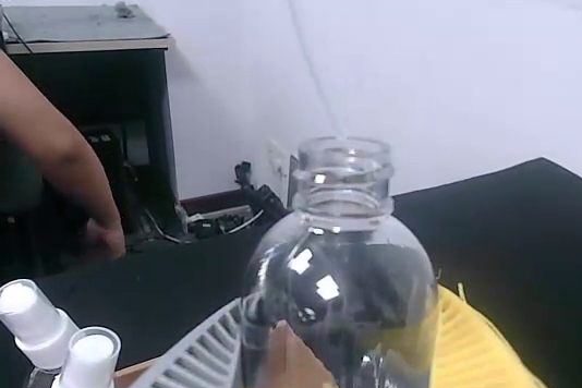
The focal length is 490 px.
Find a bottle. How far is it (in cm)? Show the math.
Pixel: (340, 320)
Endpoints: (242, 308), (437, 308)
Size in the image = 437 - 242 = 195 px
True size ≈ 4.3 cm
Depth = focal length × true size / size in the image = 490 × 4.3 / 195 = 10.8 cm
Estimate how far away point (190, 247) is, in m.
0.53
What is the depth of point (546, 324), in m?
0.46
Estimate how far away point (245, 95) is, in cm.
177.4
